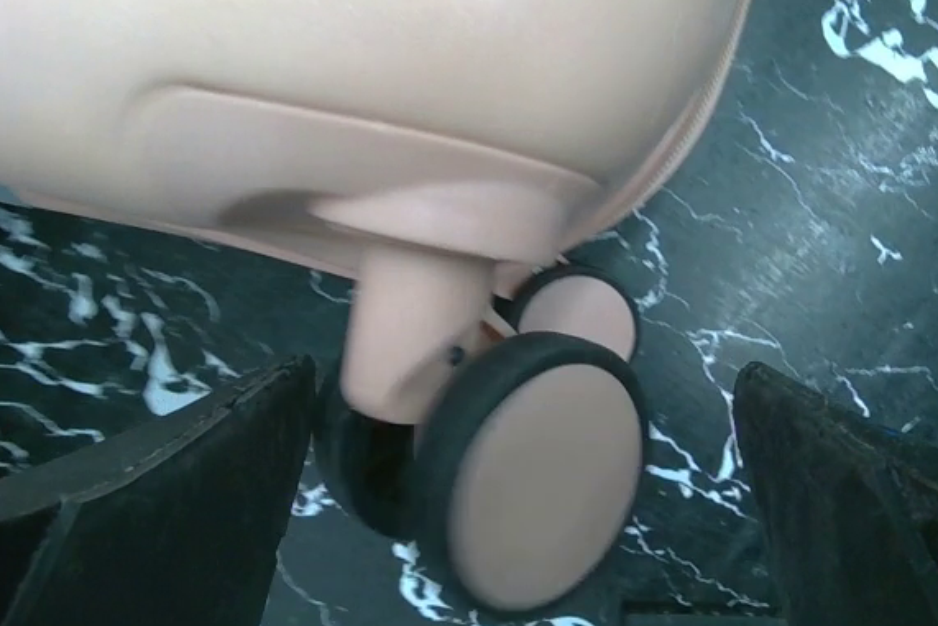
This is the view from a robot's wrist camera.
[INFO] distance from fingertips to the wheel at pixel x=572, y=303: 13.5 cm
